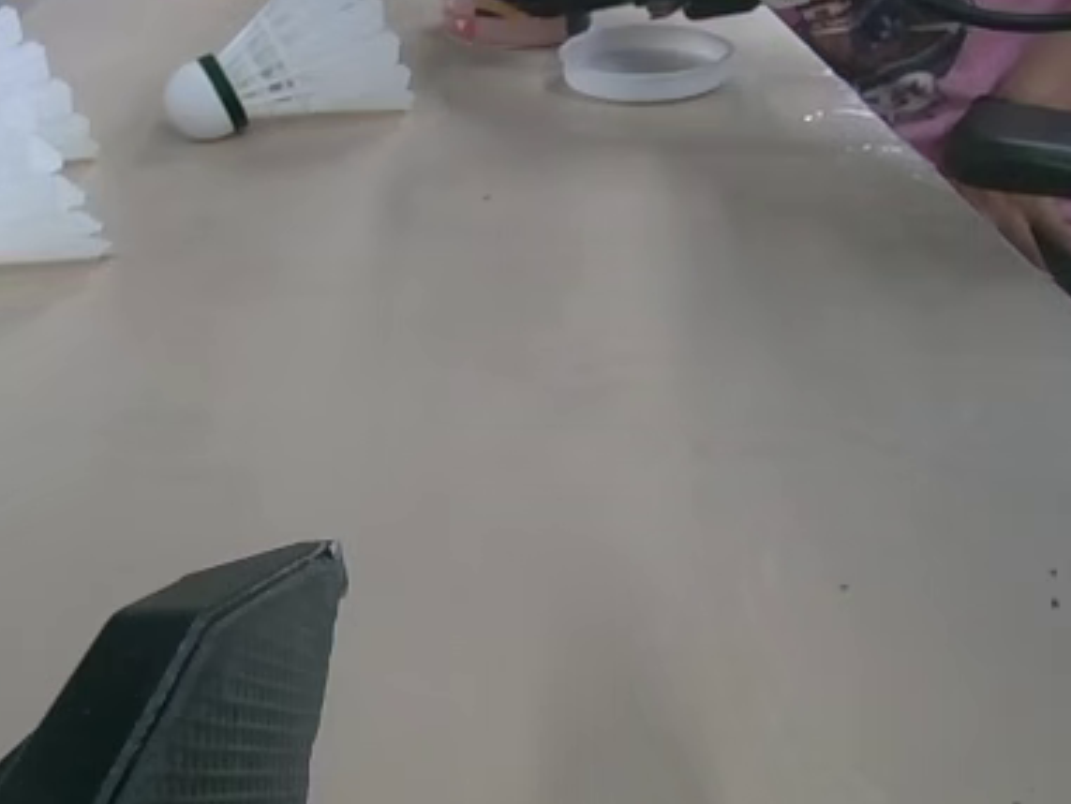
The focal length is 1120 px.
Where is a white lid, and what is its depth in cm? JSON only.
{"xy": [645, 63], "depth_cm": 45.1}
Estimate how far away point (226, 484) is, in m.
0.225
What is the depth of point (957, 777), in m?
0.165
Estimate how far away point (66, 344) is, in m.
0.275
